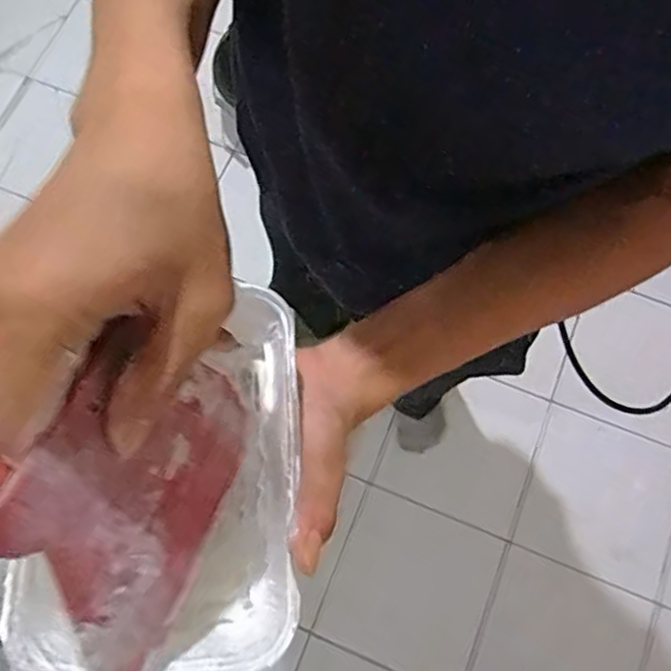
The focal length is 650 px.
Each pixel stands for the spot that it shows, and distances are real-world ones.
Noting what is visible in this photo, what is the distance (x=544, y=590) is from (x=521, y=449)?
0.28m

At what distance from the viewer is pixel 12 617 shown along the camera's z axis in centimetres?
27.6

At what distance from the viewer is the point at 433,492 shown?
1.36 m

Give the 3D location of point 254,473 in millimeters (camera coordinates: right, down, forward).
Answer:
(-41, 71, 347)

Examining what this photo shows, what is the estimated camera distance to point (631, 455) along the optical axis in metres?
1.43

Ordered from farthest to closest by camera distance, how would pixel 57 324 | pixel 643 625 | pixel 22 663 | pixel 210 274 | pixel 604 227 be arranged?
pixel 643 625
pixel 604 227
pixel 22 663
pixel 210 274
pixel 57 324

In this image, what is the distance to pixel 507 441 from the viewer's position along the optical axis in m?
1.39

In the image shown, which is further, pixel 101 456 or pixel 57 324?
pixel 101 456

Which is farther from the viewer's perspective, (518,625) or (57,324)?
(518,625)

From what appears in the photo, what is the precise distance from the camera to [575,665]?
1.27 metres

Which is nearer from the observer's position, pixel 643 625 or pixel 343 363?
pixel 343 363

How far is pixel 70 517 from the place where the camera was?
0.731ft

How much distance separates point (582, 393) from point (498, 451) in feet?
0.83

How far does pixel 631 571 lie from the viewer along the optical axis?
1324 millimetres

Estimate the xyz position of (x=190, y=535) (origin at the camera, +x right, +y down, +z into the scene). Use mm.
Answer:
(-61, 84, 286)

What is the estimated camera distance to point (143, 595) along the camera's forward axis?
260 millimetres

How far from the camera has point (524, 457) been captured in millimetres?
1379

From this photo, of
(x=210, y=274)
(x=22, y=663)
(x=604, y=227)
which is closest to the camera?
(x=210, y=274)

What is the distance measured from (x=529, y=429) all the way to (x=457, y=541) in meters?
0.28

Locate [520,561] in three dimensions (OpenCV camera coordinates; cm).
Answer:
(38.0, 45.7, 133.8)

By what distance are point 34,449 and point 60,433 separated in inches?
0.41

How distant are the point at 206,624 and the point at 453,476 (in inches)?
43.58

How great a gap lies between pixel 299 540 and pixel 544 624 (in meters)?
1.22
